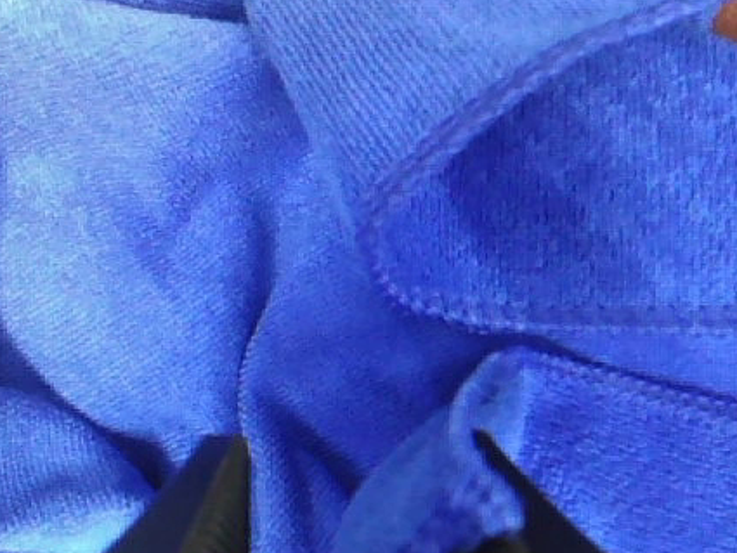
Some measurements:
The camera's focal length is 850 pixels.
- Give the pixel coordinates of any towel. If something is missing from the image, reply missing.
- (x=101, y=240)
- What depth would a depth sensor at the camera report for point (x=323, y=463)? No need to be exact.
- Approximately 0.17 meters
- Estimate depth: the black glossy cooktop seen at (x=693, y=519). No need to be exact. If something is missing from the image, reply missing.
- missing
- Next: point (x=583, y=297) or point (x=453, y=520), which is closer to the camera?
- Point (x=453, y=520)
